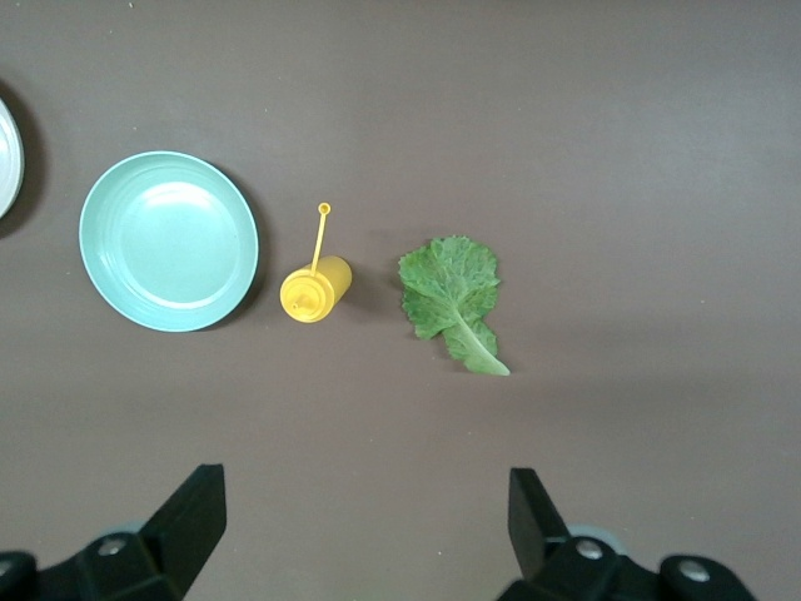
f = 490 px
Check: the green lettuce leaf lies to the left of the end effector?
no
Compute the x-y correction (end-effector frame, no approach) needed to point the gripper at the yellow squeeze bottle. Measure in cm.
6.3 centimetres left and 4.3 centimetres up
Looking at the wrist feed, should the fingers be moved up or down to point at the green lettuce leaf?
up
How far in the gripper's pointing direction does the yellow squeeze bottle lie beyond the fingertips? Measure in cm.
around 25.4 centimetres
